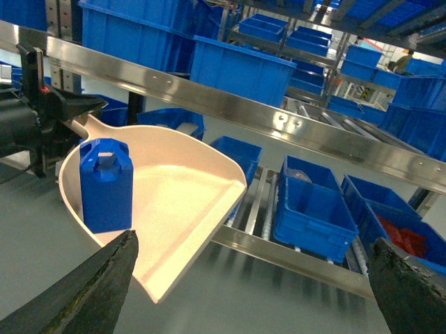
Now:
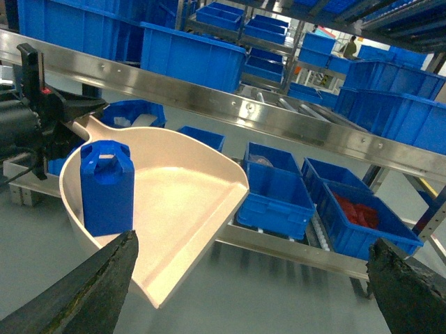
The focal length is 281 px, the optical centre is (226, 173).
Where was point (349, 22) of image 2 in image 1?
[403, 36]
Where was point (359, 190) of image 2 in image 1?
[405, 213]
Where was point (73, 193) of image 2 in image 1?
moved
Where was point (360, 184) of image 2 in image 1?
[406, 207]
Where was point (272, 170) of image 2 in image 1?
[311, 185]
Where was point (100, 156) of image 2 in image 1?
moved
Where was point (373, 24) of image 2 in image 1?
[430, 38]
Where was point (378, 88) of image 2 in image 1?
[435, 107]
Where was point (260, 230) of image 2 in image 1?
[297, 249]
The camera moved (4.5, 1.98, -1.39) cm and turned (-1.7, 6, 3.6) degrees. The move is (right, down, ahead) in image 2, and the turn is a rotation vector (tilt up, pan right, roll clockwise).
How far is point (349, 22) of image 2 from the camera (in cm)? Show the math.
Match in image 1: (403, 36)
Lens distortion: small
Without the rotation = (403, 36) rotated by (1.7, -6, -3.6) degrees = (358, 24)
Shift in x = 358 − 349 = 9 px, too small to triangulate
Depth ≈ 157.7 cm
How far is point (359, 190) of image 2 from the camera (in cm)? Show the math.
Match in image 1: (405, 213)
Lens distortion: small
Without the rotation = (405, 213) rotated by (1.7, -6, -3.6) degrees = (367, 193)
Shift in x = 367 − 359 = 8 px, too small to triangulate
Depth ≈ 161.0 cm
